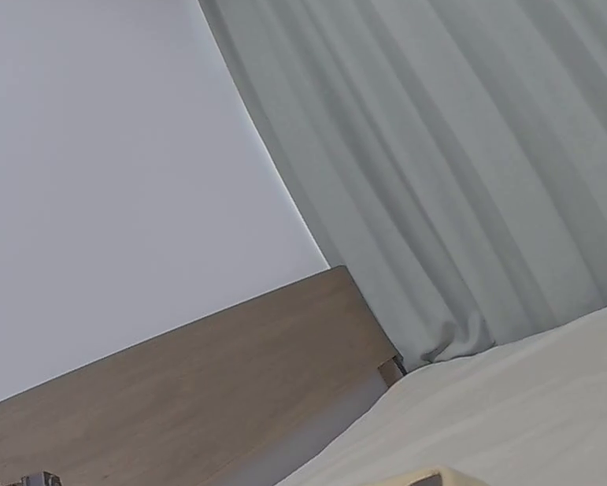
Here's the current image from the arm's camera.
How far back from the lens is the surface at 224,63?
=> About 180 centimeters
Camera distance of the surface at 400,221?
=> About 131 centimeters
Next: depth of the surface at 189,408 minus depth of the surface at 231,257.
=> About -36 centimeters
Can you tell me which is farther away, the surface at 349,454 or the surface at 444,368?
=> The surface at 444,368
